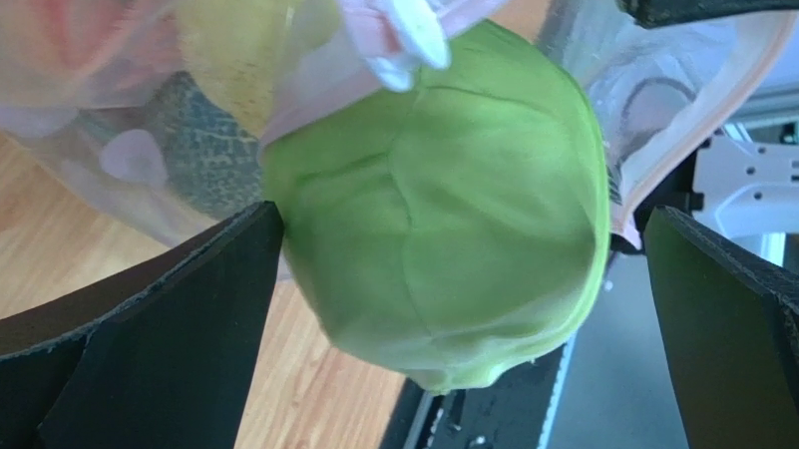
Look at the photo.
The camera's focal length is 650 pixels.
<question>Where does the cabbage seen at (443,224) sit laterally compared with the fingertips?</question>
<answer>left 4mm</answer>
<question>Distance of the cabbage seen at (443,224) from the lens?</question>
<answer>137mm</answer>
